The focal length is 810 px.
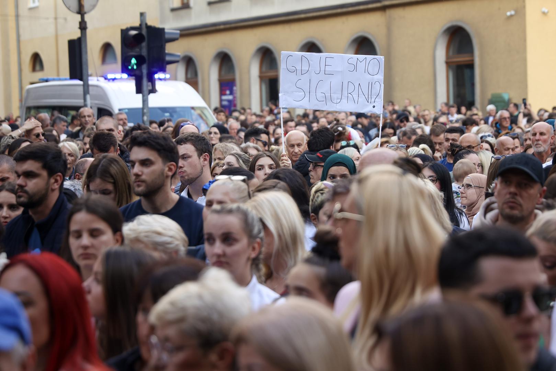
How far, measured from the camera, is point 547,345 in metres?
3.23

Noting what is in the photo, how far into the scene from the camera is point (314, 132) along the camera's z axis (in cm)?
930

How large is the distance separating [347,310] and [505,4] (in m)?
21.6

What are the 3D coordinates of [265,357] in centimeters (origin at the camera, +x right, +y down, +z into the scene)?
(-3, 46, 219)

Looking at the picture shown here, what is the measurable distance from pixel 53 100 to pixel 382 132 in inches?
331

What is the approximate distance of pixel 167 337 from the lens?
2.72 metres

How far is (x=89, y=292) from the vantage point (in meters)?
3.77

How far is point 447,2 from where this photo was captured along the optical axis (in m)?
24.4

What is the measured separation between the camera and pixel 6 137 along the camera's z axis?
11.1 metres

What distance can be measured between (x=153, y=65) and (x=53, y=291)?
28.8 ft

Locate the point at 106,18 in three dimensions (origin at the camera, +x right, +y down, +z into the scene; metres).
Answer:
(-7.84, -7.66, 37.03)

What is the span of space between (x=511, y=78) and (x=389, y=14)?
15.4 feet

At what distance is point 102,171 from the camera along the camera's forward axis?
6070 millimetres

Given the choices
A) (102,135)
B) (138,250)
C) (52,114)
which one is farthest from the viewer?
(52,114)

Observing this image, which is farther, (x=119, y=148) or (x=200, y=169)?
(x=119, y=148)

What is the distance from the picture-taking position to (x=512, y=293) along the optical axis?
8.23 ft

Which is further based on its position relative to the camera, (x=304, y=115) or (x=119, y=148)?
(x=304, y=115)

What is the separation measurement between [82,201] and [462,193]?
163 inches

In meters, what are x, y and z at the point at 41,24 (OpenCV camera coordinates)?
(-12.04, -8.20, 41.25)

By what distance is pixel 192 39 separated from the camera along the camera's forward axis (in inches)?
1326

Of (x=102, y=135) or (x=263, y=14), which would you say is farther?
(x=263, y=14)

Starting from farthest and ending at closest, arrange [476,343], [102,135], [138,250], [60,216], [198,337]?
1. [102,135]
2. [60,216]
3. [138,250]
4. [198,337]
5. [476,343]

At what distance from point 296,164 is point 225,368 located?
247 inches
